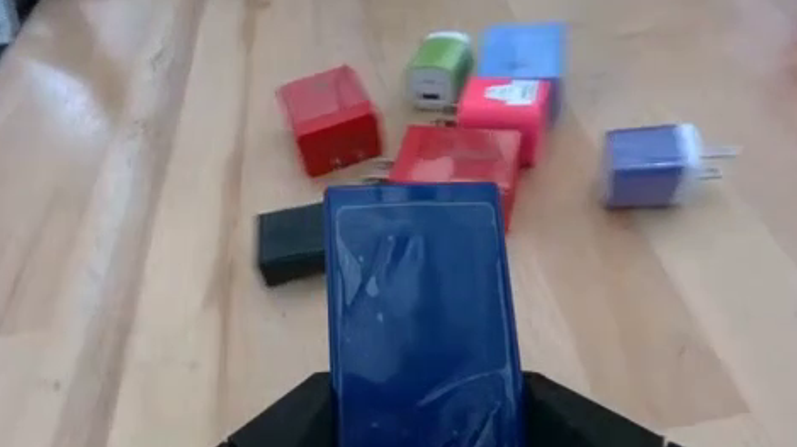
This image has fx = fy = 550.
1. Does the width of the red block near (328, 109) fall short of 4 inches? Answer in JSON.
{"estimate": true}
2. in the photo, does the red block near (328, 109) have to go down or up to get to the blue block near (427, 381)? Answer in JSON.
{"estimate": "down"}
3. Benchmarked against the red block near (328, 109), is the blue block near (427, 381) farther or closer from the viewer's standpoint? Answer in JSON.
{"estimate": "closer"}
